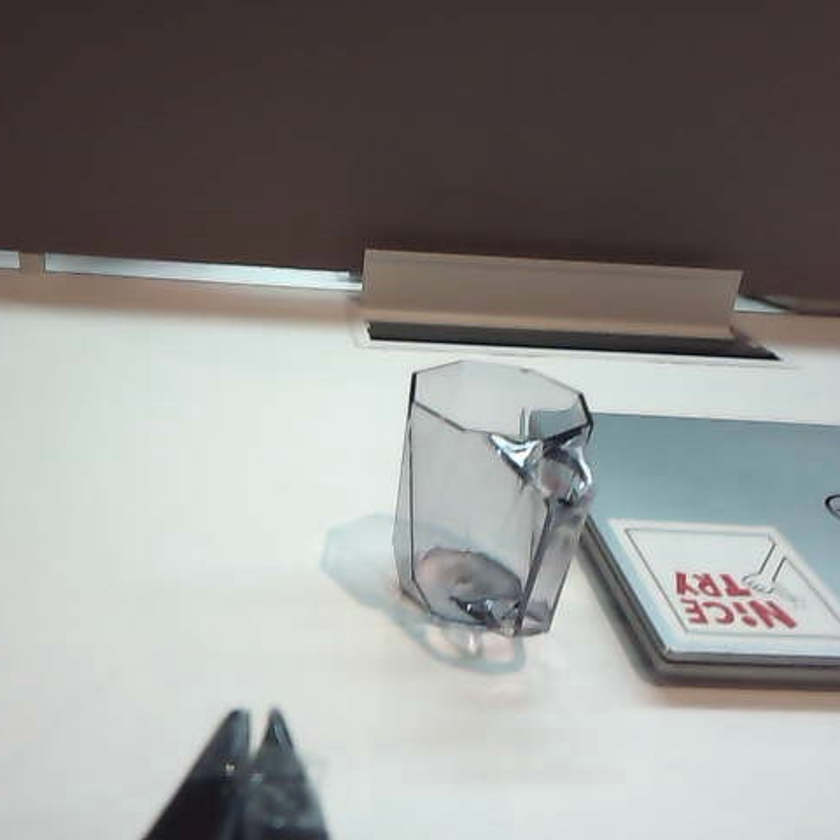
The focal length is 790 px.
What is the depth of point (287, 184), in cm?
73.7
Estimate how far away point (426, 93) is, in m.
0.702
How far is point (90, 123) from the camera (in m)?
0.703
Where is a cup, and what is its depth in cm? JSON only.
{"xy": [496, 476], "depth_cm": 31.2}
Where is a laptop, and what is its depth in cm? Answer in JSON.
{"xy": [732, 532], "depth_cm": 41.7}
